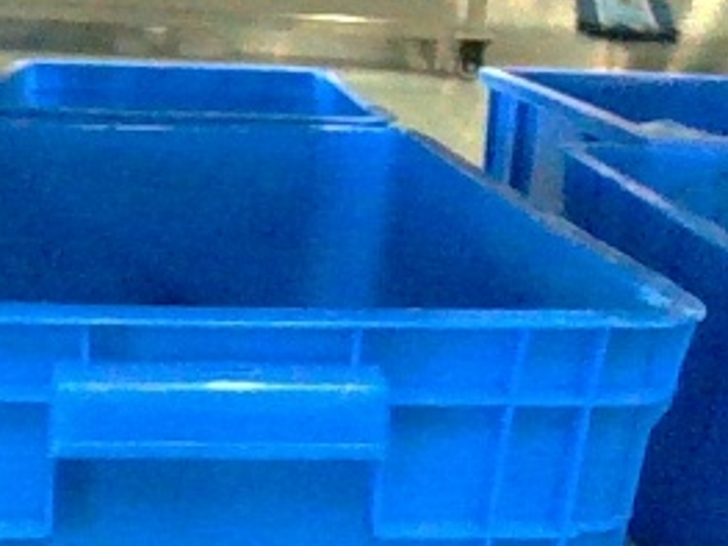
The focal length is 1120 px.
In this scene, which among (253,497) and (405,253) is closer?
(253,497)

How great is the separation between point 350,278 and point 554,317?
1.412ft

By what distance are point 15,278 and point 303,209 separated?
0.202 m

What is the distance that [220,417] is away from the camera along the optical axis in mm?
335

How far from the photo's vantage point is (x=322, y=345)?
13.73 inches

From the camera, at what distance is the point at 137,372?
0.335 metres

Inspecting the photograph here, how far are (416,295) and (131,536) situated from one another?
0.361m

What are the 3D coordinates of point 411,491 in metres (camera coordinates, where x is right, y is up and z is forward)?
(0.015, -0.073, 0.372)

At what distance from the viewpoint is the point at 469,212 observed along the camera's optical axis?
24.06 inches

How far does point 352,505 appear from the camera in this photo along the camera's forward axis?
0.369 meters

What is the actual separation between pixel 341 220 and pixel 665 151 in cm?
21.0

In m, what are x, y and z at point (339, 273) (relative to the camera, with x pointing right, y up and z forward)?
(-0.019, -0.002, 0.793)

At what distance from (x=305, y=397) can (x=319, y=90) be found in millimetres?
796

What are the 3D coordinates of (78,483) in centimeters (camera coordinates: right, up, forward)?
(-9.2, -6.8, 34.8)

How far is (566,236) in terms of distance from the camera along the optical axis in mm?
477

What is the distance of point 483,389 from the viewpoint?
36.5cm

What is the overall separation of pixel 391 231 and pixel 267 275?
93mm

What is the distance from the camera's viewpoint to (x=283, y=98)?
1127 millimetres

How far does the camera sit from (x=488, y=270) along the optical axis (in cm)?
57.0
